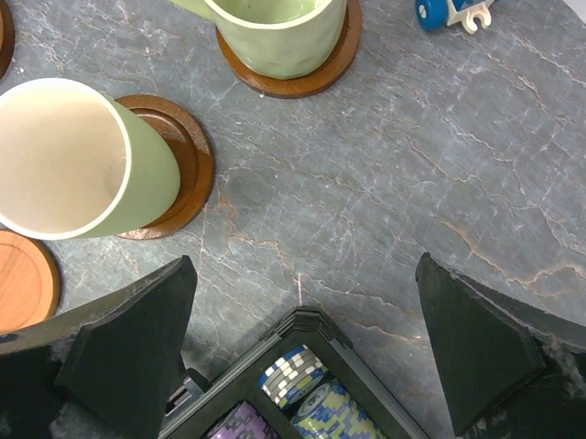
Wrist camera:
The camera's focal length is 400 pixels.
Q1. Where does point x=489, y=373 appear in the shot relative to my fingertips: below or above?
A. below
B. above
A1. A

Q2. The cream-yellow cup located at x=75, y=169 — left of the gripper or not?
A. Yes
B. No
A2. A

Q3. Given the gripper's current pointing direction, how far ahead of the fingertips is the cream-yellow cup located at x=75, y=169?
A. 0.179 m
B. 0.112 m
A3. B

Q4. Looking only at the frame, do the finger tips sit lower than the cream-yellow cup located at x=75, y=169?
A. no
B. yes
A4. B

